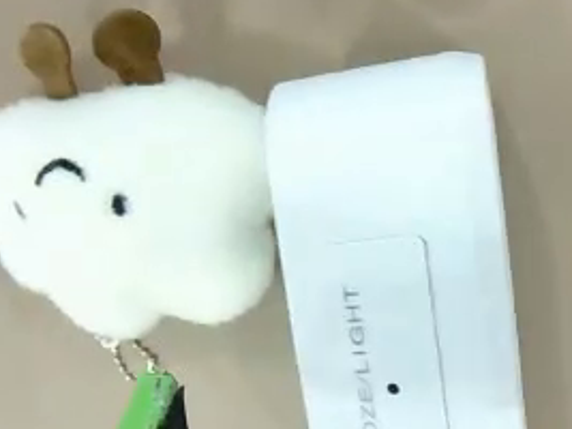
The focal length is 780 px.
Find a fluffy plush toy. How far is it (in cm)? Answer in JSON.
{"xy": [110, 230], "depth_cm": 18.8}
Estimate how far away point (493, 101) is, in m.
0.22
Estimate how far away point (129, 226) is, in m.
0.19
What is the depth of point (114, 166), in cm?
18.5
